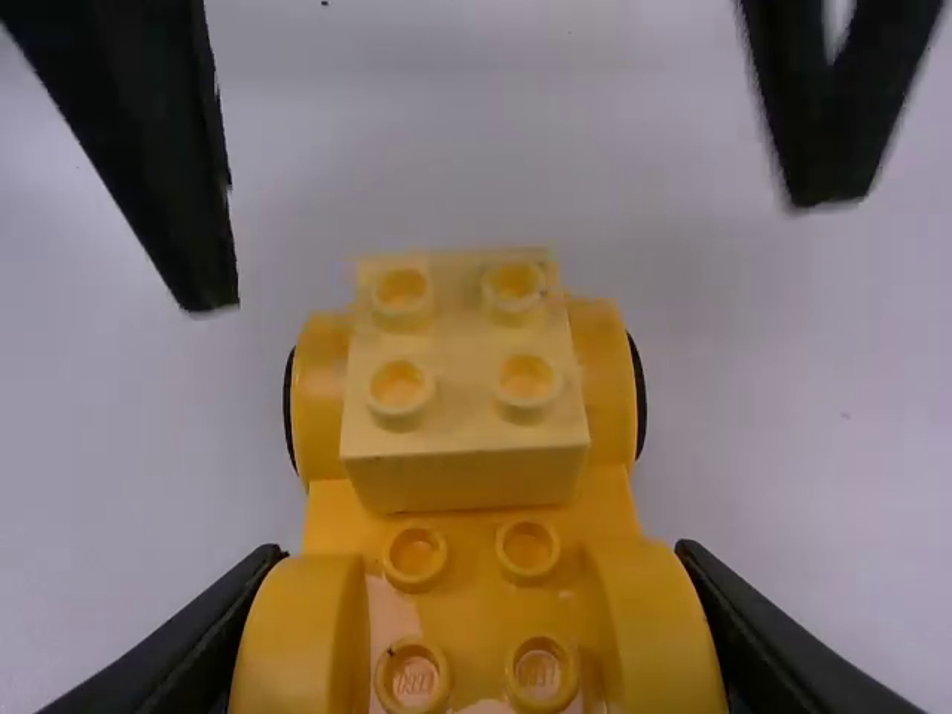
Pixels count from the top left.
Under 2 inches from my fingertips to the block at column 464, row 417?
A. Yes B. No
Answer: A
